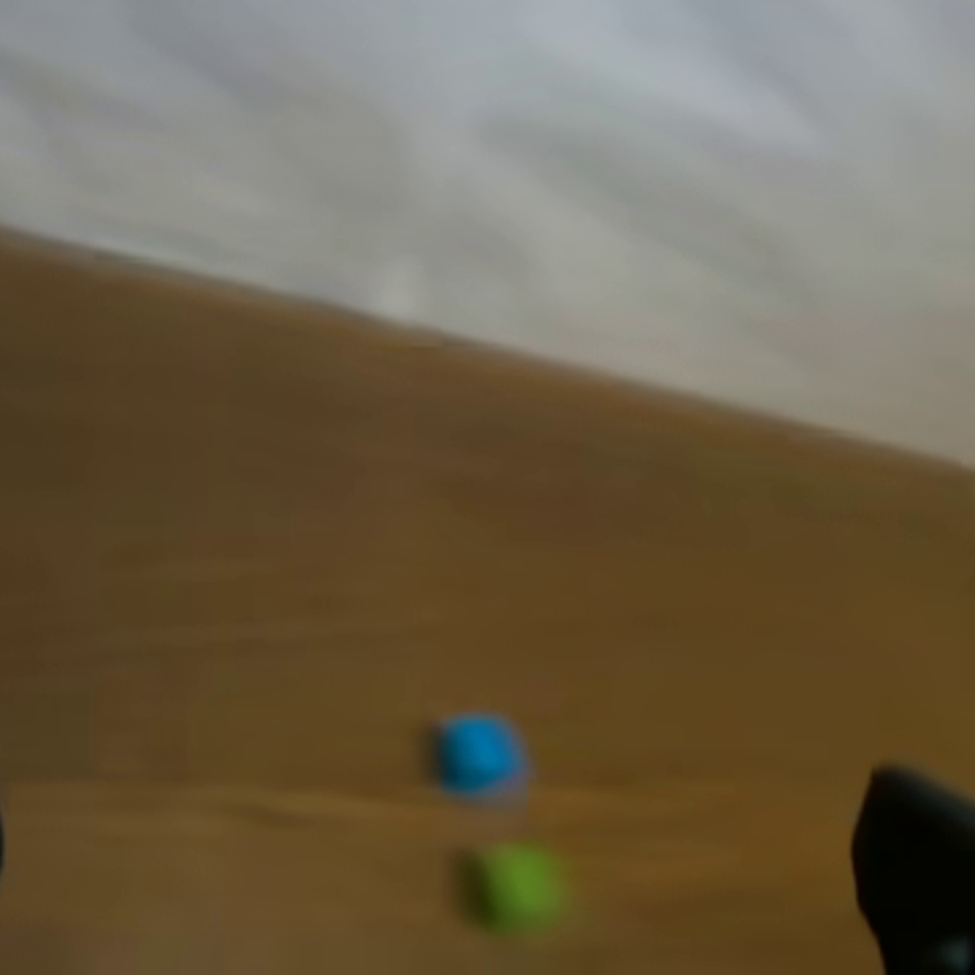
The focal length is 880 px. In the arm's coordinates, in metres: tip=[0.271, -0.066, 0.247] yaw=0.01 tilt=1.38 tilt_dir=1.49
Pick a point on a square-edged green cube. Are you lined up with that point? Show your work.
Square-edged green cube: at (524, 895)
Where the gripper would land if lowered vertically: below the image
Offset right in the image ≈ 0.137 m
Offset up in the image ≈ 0.125 m
Image right, in the arm's axes = (cos(yaw), sin(yaw)) = (cos(0.01), sin(0.01)) = (1.000, 0.010)
Image up, in the arm's axes = (-sin(yaw), cos(yaw)) = (-0.010, 1.000)
Move = offset right * image right + offset up * image up = 0.137 * (1.000, 0.010) + 0.125 * (-0.010, 1.000) = (0.136, 0.126) m
Goal = tip + move = (0.271, -0.066) + (0.136, 0.126) = (0.407, 0.060) m
Distance to move = sqrt(0.136^2 + 0.126^2) = 0.185 m
Lined up (within 0.02 m)? 0.185 >= 0.02, so no
